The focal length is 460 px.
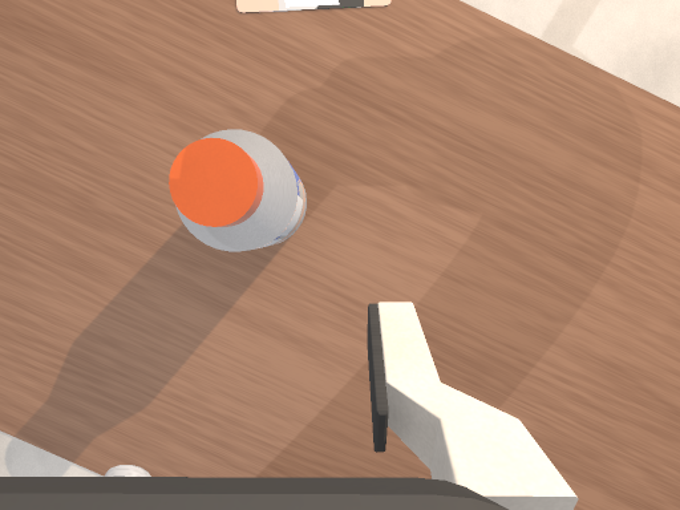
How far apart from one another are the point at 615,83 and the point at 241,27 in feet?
0.700

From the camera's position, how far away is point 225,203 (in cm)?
15.7

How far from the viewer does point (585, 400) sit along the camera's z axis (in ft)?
0.888

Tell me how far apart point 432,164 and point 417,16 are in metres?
0.082

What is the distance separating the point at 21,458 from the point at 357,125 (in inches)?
10.84

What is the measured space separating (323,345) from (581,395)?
0.154 m

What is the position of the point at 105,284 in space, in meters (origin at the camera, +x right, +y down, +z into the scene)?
(-0.134, 0.017, 0.264)

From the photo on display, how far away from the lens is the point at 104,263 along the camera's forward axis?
264mm

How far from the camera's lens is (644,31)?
0.261 metres

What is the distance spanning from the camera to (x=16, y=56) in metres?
0.257

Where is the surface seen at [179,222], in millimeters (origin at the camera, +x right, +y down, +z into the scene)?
(-91, -19, 263)

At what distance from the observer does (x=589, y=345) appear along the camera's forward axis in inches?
10.59

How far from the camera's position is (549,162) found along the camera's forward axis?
26.3 cm

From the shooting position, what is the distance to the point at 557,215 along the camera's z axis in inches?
10.42

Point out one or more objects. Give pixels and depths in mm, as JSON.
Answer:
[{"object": "bottle", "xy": [237, 190], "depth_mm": 156}]
